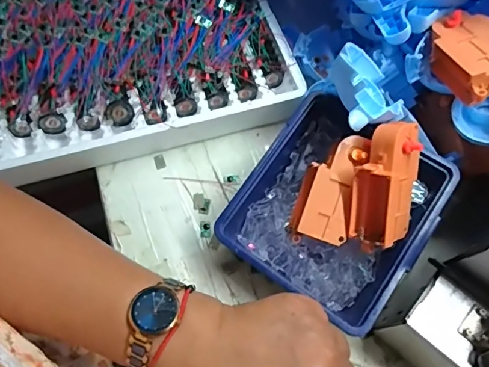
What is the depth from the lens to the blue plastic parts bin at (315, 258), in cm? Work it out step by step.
Edges: (443, 159), (332, 321)
Real span across the view ≈ 17.4 cm
Span in pixels = √((443 - 332)² + (321 - 159)²) = 196 px
Focal length ≈ 420 px
Distance from the camera = focal length × real span / span in pixels = 420 × 17.4 / 196 = 37.3 cm
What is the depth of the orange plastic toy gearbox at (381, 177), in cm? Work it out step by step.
Edges: (395, 121), (373, 249)
Real span across the view ≈ 10.5 cm
Span in pixels = √((395 - 373)² + (249 - 121)²) = 130 px
Distance from the camera = focal length × real span / span in pixels = 420 × 10.5 / 130 = 33.9 cm
